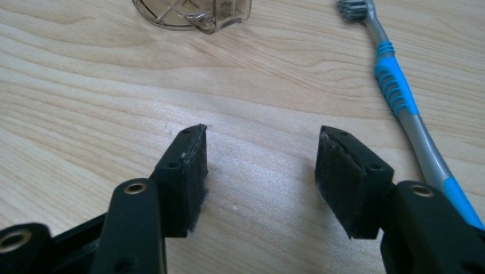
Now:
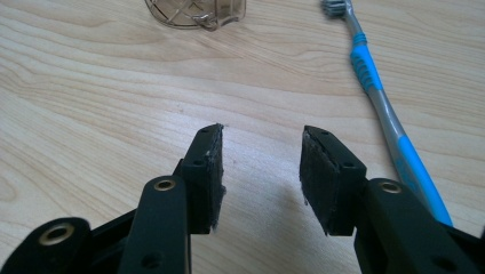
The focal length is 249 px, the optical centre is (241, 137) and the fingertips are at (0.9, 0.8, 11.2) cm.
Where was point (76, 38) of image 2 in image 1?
[45, 37]
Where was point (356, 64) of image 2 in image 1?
[382, 80]
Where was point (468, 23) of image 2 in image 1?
out of view
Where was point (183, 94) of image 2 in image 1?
[172, 111]
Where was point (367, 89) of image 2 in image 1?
[398, 112]
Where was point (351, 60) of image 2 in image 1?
[376, 74]
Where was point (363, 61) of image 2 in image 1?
[392, 76]
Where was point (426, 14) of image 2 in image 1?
[458, 20]
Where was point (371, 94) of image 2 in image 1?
[402, 118]
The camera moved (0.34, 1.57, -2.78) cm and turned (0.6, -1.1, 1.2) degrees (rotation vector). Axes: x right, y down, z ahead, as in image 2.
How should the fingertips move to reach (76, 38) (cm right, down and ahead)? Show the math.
Same point in image 1: (45, 37)
Lens distortion: small
With the camera's turn undone = (45, 37) rotated by (-0.6, 1.1, -1.2) degrees = (51, 45)
Parallax in x = 51 − 76 = -25 px
Pixels from centre = 51 − 241 = -190 px
Depth = (focal length × move right − pixels from centre × move ahead) ÷ parallax = (249 × 0.34 − (-190) × (-2.78)) ÷ (-25) = (84.66 − 528.2) ÷ (-25) = -443.54 ÷ (-25) = 17.7 cm
Right of the camera ≈ -11.9 cm
Down from the camera ≈ -7.2 cm
From the fingertips = (right, down, depth) − fingertips = (-11.9, -7.2, 17.7) − (0.9, 0.8, 11.2) = (-12.8, -8.0, 6.5) cm
Is that point where the fingertips would close? no
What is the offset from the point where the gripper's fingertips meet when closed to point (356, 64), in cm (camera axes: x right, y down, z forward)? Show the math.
Same point in image 1: (382, 80)
Lens distortion: small
With the camera's turn undone = (382, 80) rotated by (-0.6, 1.1, -1.2) degrees = (387, 79)
Parallax in x = 387 − 356 = 31 px
Pixels from centre = 387 − 241 = 146 px
Depth = (focal length × move right − pixels from centre × move ahead) ÷ parallax = (249 × 0.34 − 146 × (-2.78)) ÷ 31 = (84.66 − (-405.88)) ÷ 31 = 490.54 ÷ 31 = 15.8 cm
Right of the camera = (x − centre x) × depth ÷ focal length = (356 − 241) × 15.8 ÷ 249 = 7.3 cm
Down from the camera = (y − centre y) × depth ÷ focal length = (64 − 137) × 15.8 ÷ 249 = -4.6 cm
From the fingertips = (right, down, depth) − fingertips = (7.3, -4.6, 15.8) − (0.9, 0.8, 11.2) = (6.4, -5.4, 4.6) cm
Is that point where the fingertips would close? no
